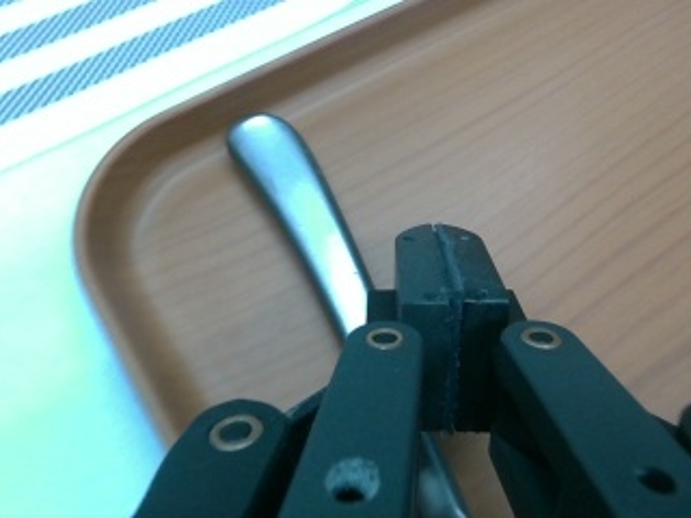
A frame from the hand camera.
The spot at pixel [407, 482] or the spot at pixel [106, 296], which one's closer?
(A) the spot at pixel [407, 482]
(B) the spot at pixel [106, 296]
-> A
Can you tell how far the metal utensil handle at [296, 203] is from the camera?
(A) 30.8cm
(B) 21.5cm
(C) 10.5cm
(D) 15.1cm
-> C
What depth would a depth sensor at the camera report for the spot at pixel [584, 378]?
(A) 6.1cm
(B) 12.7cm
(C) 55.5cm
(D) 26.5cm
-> A
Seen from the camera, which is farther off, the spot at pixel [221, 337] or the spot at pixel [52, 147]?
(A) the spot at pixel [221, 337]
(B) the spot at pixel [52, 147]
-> B
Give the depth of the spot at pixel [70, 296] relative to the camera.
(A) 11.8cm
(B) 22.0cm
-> A
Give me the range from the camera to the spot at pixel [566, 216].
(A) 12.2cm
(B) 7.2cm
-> A
